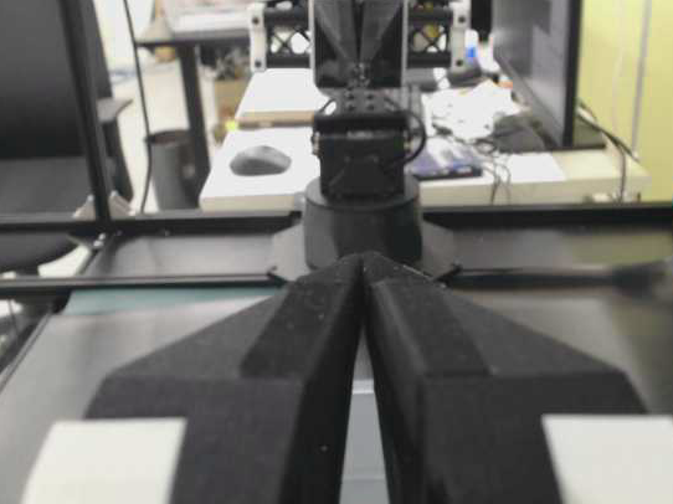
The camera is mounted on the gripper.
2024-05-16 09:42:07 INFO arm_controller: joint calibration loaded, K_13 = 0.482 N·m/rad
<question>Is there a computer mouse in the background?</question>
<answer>Yes, there is.</answer>
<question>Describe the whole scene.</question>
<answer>A black two-fingered gripper with white patches reaches over a dark-framed work surface, with a black robot arm mounted on the far side. Behind it is a white desk with a mouse, a monitor and tangled cables. A black chair stands to the left and a yellow wall is on the right.</answer>
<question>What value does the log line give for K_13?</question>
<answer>The log gives K_13 as 0.482 N·m/rad.</answer>
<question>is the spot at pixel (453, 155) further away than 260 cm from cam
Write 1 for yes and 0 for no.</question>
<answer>0</answer>
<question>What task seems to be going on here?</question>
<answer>No clear task; the gripper is holding nothing.</answer>
